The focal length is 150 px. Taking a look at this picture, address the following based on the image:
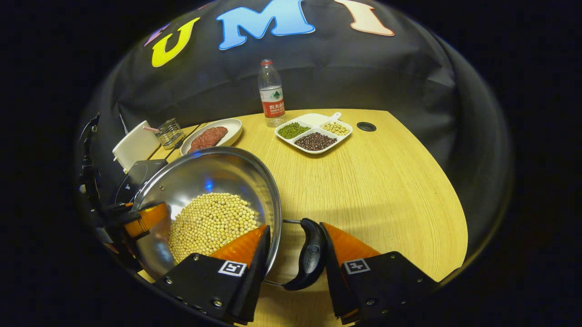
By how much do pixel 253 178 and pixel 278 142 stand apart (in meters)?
0.173

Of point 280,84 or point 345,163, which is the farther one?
point 280,84

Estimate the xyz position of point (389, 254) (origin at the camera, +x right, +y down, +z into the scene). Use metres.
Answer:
(0.066, 0.066, 0.063)

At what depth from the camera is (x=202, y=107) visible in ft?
1.595

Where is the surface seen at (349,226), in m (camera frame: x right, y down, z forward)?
(0.077, 0.090, 0.167)

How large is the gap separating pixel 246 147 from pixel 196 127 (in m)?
0.360

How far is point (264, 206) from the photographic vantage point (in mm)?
175

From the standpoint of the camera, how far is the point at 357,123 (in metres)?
0.363

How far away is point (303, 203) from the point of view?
0.206m

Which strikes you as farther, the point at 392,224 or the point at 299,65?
the point at 299,65

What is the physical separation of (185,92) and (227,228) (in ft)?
2.113

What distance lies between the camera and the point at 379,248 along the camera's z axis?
0.132m

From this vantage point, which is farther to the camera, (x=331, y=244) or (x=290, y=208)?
(x=290, y=208)

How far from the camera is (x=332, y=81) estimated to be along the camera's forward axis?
1.258ft

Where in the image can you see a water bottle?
(271, 95)

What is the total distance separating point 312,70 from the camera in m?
0.367

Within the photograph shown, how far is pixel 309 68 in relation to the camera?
363mm

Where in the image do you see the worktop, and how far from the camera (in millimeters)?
[378,181], 212 millimeters

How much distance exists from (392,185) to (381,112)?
1.191 ft
